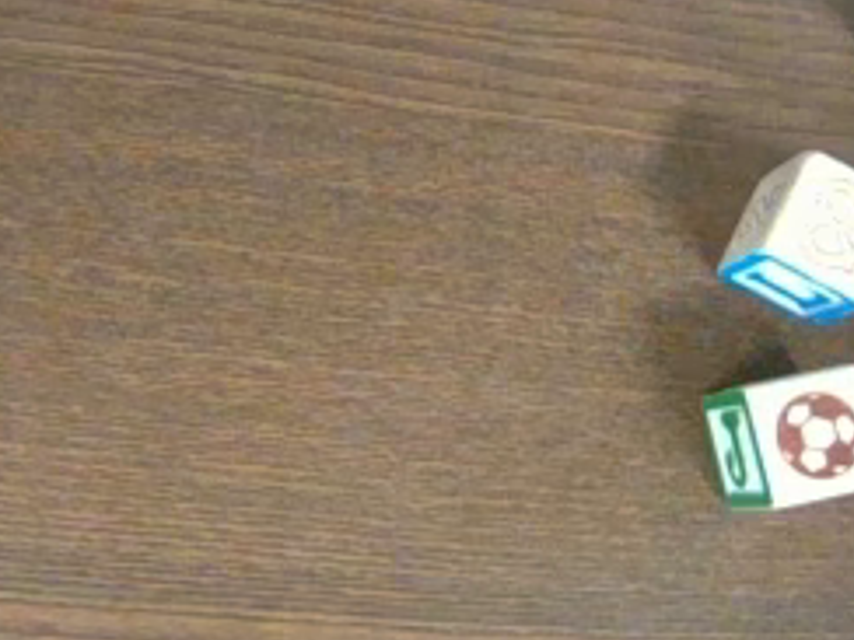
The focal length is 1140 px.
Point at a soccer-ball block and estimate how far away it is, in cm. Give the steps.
Position in the image: (799, 449)
Opposite edges: (785, 377), (810, 500)
Apparent span = sqrt((810 - 785)**2 + (500 - 377)**2) = 126 px
Real span ~ 3.0 cm
Distance from the camera = focal length * real span / apparent span = 1140 * 3.0 / 126 = 27.1 cm
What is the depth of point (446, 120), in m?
0.317
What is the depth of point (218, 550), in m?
0.296
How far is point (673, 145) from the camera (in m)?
0.317
